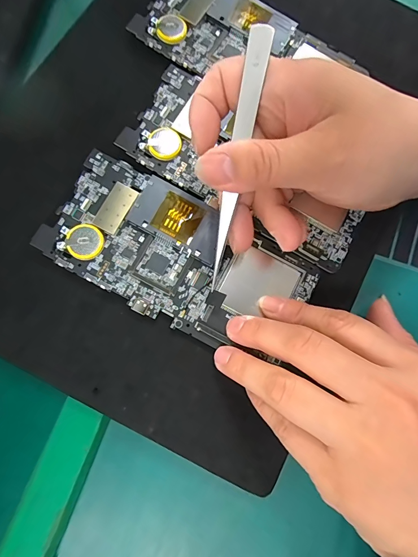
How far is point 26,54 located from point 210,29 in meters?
0.134

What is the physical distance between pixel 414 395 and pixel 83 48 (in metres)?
0.281

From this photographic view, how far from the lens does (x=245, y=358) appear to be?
0.171m

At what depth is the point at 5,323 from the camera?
0.616 ft

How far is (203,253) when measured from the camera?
197mm

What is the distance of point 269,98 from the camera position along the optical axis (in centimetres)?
15.3

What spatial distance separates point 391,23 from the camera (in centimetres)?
25.2

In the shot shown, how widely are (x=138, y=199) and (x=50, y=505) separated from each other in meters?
0.176

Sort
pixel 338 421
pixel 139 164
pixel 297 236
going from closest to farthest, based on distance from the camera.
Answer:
pixel 338 421 → pixel 297 236 → pixel 139 164

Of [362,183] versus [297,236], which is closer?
[362,183]

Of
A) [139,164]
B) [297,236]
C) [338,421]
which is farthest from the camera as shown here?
[139,164]

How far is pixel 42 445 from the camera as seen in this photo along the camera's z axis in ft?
0.630

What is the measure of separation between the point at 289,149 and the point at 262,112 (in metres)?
0.027

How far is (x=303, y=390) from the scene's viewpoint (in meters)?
0.145

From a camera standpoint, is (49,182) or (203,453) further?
(49,182)

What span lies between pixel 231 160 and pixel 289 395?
4.23 inches

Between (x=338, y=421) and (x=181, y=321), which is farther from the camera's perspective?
(x=181, y=321)

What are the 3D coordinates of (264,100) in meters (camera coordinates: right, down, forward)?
(0.025, -0.082, 0.155)

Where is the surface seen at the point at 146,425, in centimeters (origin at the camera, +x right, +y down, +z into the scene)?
(-3.4, 8.1, 18.4)

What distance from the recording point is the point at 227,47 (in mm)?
228

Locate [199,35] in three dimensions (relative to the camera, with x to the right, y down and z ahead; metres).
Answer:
(-0.006, -0.164, 0.227)

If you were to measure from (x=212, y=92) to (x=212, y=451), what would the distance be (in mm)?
185

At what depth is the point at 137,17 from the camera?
0.224m
